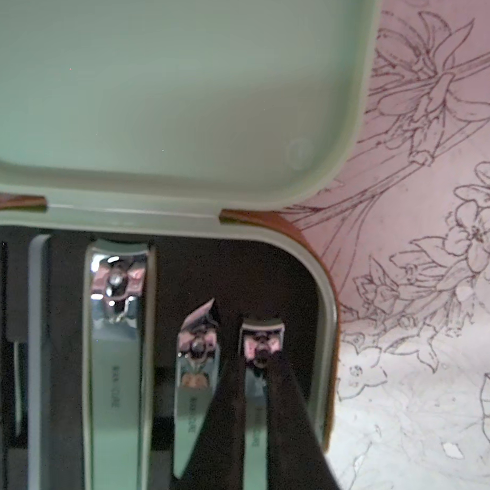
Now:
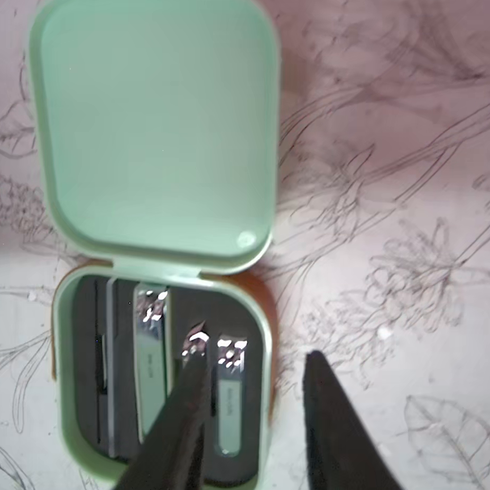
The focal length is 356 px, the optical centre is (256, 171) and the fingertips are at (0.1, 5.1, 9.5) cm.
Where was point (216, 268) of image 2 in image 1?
[250, 202]
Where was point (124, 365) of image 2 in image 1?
[61, 391]
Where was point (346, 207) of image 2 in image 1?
[429, 114]
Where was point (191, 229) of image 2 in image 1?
[203, 137]
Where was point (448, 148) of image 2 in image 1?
out of view
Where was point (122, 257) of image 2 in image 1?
[64, 192]
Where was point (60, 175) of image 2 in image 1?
out of view
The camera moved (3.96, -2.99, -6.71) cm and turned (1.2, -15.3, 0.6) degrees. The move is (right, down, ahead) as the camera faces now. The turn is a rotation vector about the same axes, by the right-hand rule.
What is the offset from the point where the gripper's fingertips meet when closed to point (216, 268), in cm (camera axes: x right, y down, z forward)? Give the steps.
Match in image 1: (250, 202)
Lens distortion: small
Without the rotation = (250, 202) rotated by (-1.2, 15.3, -0.6) degrees = (347, 210)
Parallax in x = 347 - 216 = 131 px
Pixels from centre = 347 - 256 = 91 px
Depth = (focal length * move right - pixels from centre * move ahead) / parallax = (356 * 3.96 - 91 * (-6.71)) / 131 = (1409.76 - (-610.61)) / 131 = 2020.37 / 131 = 15.4 cm
Right of the camera ≈ -1.7 cm
Down from the camera ≈ 3.9 cm
From the fingertips = (right, down, depth) - fingertips = (-1.7, 3.9, 15.4) - (0.1, 5.1, 9.5) = (-1.8, -1.2, 5.9) cm
Between the fingers? no
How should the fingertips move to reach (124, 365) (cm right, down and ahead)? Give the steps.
Match in image 1: (61, 391)
Lens distortion: small
Without the rotation = (61, 391) rotated by (-1.2, 15.3, -0.6) degrees = (172, 380)
Parallax in x = 172 - 124 = 48 px
Pixels from centre = 172 - 256 = -84 px
Depth = (focal length * move right - pixels from centre * move ahead) / parallax = (356 * 3.96 - (-84) * (-6.71)) / 48 = (1409.76 - 563.64) / 48 = 846.12 / 48 = 17.6 cm
Right of the camera ≈ -6.5 cm
Down from the camera ≈ 9.0 cm
From the fingertips = (right, down, depth) - fingertips = (-6.5, 9.0, 17.6) - (0.1, 5.1, 9.5) = (-6.6, 3.9, 8.1) cm
Between the fingers? no
